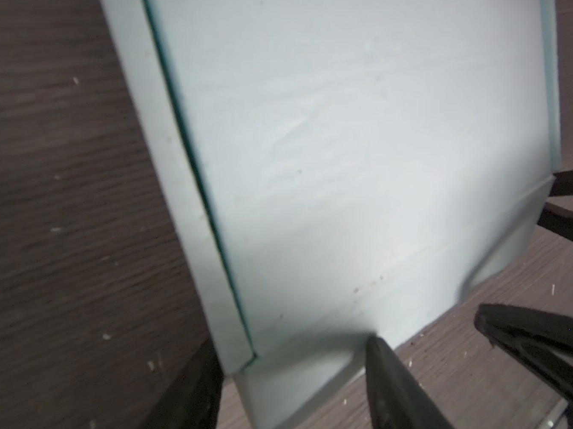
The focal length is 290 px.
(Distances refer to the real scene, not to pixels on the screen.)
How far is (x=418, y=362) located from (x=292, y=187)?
14.4 cm

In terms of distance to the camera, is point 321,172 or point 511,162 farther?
point 511,162

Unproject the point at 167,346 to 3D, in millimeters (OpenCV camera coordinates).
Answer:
(-39, 41, 98)

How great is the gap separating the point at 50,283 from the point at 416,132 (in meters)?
0.108

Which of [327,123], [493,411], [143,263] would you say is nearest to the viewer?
[327,123]

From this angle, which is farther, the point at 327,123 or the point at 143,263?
the point at 143,263

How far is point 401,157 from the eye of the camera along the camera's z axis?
0.075 m

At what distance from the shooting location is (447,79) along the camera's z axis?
80mm

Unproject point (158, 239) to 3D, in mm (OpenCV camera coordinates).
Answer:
(-41, 7, 92)

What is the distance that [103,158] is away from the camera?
0.082 m

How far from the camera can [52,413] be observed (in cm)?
8.6

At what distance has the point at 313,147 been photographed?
63 mm

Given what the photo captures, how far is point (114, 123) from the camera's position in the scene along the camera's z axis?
82 millimetres

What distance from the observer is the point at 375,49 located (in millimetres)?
66

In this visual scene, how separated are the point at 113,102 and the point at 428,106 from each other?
0.090 metres

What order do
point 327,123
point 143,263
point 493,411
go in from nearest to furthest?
point 327,123 < point 143,263 < point 493,411

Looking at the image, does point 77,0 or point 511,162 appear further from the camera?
point 511,162

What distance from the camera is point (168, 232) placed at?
93 mm

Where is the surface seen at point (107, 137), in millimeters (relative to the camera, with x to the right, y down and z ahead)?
(-52, -21, 82)

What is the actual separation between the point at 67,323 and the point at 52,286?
11 millimetres

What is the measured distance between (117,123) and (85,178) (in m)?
0.017

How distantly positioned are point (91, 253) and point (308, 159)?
0.069m

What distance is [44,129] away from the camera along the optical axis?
0.075 meters
